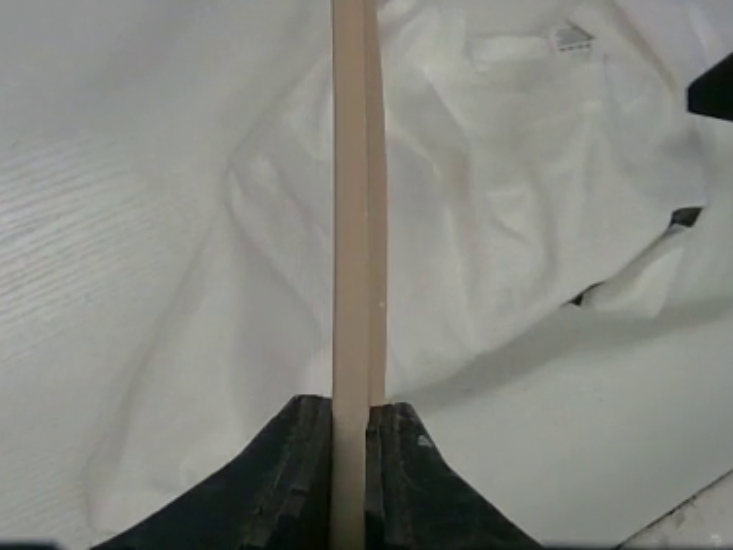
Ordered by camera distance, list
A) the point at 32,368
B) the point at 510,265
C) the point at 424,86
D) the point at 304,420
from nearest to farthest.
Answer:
the point at 304,420 < the point at 510,265 < the point at 32,368 < the point at 424,86

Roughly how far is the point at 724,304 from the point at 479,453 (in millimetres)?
192

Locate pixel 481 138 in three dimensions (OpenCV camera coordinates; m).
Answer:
(0.058, -0.068, 0.388)

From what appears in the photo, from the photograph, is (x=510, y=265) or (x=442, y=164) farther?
(x=442, y=164)

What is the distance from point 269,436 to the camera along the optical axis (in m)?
0.12

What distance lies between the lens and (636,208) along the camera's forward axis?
0.34m

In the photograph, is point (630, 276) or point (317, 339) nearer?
point (630, 276)

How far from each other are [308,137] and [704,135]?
0.647ft

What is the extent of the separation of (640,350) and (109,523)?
31.6 centimetres

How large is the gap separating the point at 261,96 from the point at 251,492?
36.3cm

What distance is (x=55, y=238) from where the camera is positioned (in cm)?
38.9

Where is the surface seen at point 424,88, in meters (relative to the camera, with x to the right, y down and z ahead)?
(0.031, -0.097, 0.403)

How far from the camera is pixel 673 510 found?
444 millimetres

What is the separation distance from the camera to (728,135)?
38.6 centimetres

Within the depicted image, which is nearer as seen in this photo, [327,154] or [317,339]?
[327,154]

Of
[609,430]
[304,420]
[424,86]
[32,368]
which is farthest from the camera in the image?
[609,430]

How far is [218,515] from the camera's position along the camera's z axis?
0.278ft

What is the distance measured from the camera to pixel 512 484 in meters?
0.42

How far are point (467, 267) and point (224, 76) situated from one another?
0.595ft

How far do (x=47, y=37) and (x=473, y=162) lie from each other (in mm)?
233

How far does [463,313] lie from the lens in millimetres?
343

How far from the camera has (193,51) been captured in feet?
1.40

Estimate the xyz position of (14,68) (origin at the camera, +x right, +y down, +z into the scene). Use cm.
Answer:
(-18.2, -10.6, 40.1)
